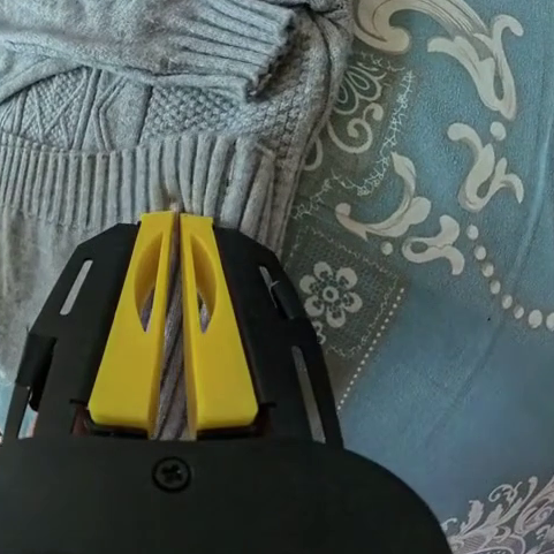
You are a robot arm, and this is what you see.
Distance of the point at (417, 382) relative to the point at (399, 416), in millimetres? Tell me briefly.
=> Measured point to point, the point at (399, 416) and the point at (417, 382) are 26 millimetres apart.
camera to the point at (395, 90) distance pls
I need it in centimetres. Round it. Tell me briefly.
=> The camera sees the point at (395, 90) at a depth of 18 centimetres.
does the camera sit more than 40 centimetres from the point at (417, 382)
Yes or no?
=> no
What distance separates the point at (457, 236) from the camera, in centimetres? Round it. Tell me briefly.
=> The distance between the lens and the point at (457, 236) is 19 centimetres.
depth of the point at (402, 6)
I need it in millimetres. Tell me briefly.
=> The point at (402, 6) appears at a camera distance of 166 millimetres.
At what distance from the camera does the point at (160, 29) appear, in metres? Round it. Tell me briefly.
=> Measured from the camera, the point at (160, 29) is 0.17 metres away.
